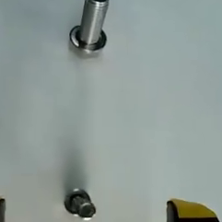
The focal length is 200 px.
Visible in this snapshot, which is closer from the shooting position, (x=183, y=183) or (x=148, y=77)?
(x=183, y=183)

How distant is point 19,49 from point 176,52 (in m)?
0.180

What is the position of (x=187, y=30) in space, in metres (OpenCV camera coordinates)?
(0.114, -0.114, 0.252)

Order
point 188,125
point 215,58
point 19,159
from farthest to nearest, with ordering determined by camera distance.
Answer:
point 215,58, point 188,125, point 19,159

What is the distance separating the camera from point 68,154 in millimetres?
150

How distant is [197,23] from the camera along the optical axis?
26.9 centimetres

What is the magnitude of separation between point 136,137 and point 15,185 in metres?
0.109

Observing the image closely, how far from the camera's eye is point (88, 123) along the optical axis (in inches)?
6.45

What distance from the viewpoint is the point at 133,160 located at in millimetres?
162

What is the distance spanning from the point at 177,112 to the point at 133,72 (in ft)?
0.197

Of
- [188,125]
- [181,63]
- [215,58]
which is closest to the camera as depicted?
[188,125]

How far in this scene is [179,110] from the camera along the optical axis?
194mm

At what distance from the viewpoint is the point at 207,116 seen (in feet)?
0.665

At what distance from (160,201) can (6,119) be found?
150 millimetres

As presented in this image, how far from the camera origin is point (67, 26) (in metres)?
0.199

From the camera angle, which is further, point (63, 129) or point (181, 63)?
point (181, 63)

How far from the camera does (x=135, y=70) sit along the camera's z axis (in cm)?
19.7

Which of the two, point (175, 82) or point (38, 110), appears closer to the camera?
point (38, 110)

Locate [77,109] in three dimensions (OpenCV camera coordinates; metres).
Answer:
(-0.028, -0.002, 0.166)

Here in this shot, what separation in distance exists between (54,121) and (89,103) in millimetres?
34

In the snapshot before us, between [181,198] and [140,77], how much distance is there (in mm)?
124

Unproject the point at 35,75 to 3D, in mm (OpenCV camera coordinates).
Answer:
(-68, -33, 168)

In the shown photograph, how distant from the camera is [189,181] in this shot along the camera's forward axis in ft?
0.552
